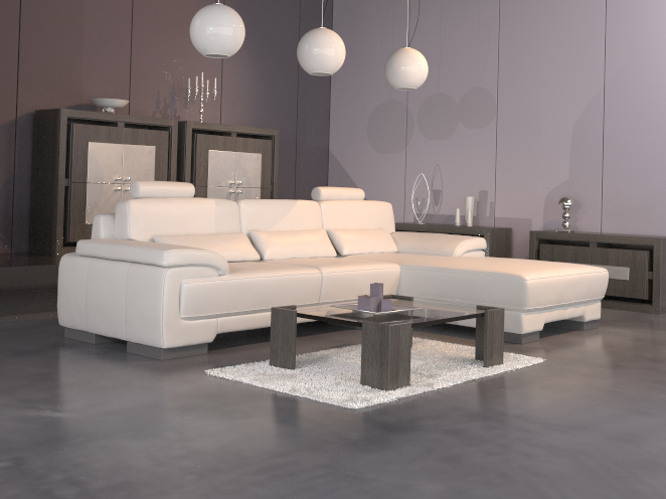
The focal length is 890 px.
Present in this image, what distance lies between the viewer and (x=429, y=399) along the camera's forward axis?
365 cm

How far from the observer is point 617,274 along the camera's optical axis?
22.0 ft

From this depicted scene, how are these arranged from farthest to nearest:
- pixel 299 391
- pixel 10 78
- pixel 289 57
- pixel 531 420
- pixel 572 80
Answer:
pixel 289 57, pixel 572 80, pixel 10 78, pixel 299 391, pixel 531 420

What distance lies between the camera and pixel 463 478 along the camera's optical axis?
8.77ft

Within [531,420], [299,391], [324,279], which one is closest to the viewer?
[531,420]

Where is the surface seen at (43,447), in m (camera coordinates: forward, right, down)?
(2.86, -0.91, 0.62)

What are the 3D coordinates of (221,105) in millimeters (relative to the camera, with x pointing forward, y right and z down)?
(8064, -1016, -1318)

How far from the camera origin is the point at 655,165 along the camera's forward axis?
22.7ft

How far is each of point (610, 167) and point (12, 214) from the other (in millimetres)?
4671

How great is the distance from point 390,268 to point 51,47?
3272mm

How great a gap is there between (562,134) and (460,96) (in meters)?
1.10

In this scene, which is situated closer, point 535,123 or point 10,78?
point 10,78

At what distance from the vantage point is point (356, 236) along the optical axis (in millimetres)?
6059

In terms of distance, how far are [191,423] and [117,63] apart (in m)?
4.71

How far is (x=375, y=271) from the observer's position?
537 centimetres

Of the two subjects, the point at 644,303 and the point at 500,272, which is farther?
the point at 644,303

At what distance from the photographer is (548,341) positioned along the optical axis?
5.19 m

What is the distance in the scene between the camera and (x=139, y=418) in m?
3.24

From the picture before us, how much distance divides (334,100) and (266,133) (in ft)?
4.58

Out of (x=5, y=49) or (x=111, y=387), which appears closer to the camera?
(x=111, y=387)

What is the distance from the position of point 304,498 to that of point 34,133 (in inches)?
196

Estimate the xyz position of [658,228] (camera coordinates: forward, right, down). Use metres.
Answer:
(6.92, 2.52, -0.16)

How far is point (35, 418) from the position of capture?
10.5 ft
